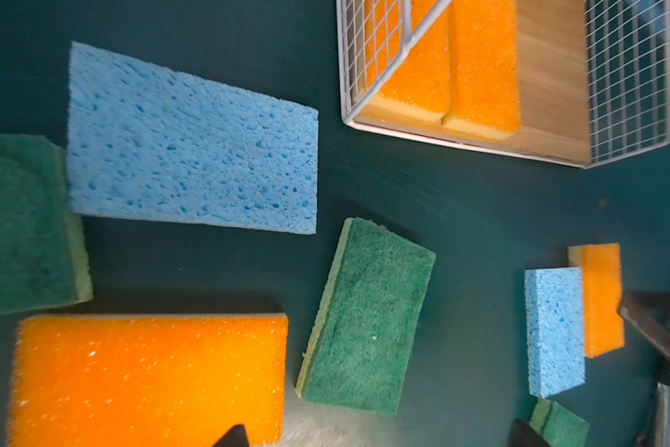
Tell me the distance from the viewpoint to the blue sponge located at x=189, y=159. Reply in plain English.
It's roughly 6.2 inches from the lens.
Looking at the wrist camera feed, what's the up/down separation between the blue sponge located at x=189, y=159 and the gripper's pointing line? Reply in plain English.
I'd say 2.2 inches up.
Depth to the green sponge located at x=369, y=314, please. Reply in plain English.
Depth: 7.8 inches.
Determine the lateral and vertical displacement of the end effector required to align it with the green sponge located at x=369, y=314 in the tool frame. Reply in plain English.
The sideways and vertical offset from the gripper's axis to the green sponge located at x=369, y=314 is 0.3 inches to the left and 1.5 inches down.
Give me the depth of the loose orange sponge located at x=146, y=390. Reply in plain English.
I'd say 5.9 inches.
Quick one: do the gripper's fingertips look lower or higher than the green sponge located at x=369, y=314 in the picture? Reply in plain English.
In the picture, the gripper's fingertips appear lower than the green sponge located at x=369, y=314.
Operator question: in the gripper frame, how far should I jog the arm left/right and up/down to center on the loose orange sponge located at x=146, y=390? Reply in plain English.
You'd move 4.6 inches to the left and 1.5 inches down.
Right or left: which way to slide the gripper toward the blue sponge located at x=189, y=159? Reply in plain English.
Going by the photo, left.
